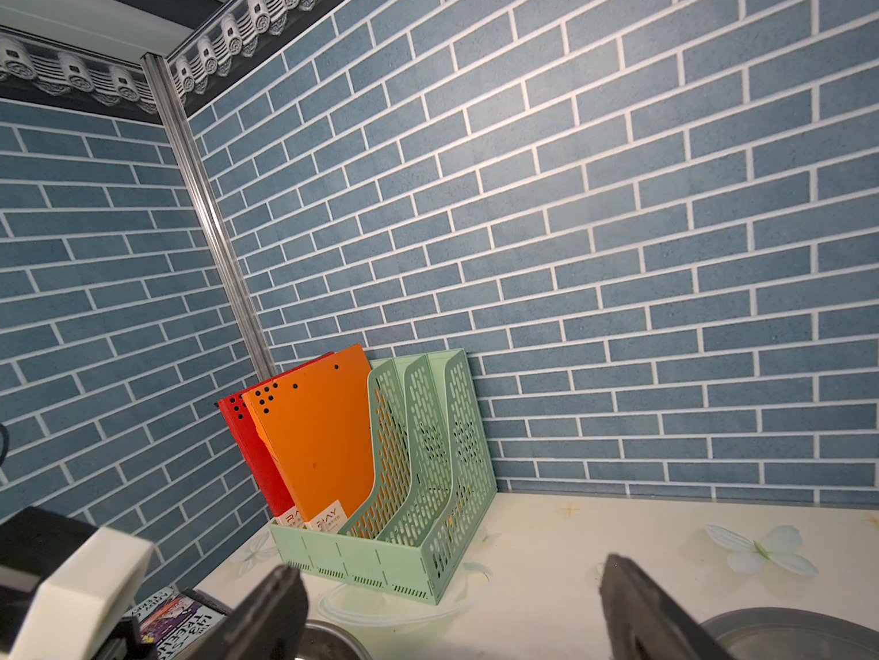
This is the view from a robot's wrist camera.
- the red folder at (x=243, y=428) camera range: 684 mm
